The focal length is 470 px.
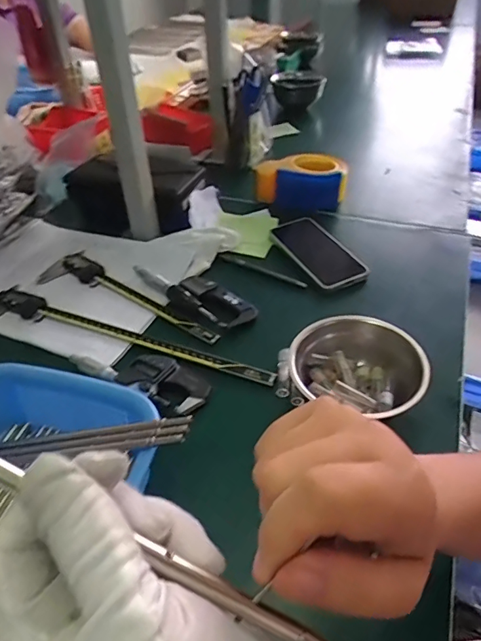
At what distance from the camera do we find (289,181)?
2.364ft

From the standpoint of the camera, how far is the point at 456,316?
1.762 ft

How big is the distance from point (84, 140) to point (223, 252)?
29.2cm

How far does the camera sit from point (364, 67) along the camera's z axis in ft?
5.64

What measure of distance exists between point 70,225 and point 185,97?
533mm

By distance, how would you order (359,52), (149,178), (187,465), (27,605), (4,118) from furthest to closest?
(359,52) > (4,118) > (149,178) > (187,465) > (27,605)

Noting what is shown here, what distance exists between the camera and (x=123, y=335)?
21.65 inches

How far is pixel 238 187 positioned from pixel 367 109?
4.684 ft

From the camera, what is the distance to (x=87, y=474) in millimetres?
154

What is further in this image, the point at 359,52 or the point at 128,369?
the point at 359,52

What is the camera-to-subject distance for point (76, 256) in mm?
656

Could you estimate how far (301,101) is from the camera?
97.5 centimetres

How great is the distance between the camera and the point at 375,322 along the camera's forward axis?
486mm

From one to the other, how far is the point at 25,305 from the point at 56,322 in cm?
5.3

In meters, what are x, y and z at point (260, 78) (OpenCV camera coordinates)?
(0.032, -0.386, 0.755)

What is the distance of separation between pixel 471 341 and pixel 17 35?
135.0cm

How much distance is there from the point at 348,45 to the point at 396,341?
1581 millimetres

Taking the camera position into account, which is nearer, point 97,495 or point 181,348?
point 97,495

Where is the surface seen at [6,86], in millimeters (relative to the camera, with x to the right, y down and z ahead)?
(-373, -372, 754)

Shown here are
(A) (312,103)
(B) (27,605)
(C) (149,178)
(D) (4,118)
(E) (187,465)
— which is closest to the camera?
(B) (27,605)

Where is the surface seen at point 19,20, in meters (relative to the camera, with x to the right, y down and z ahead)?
(-0.356, -0.482, 0.761)

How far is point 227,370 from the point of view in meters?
0.51

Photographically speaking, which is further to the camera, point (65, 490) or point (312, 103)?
point (312, 103)
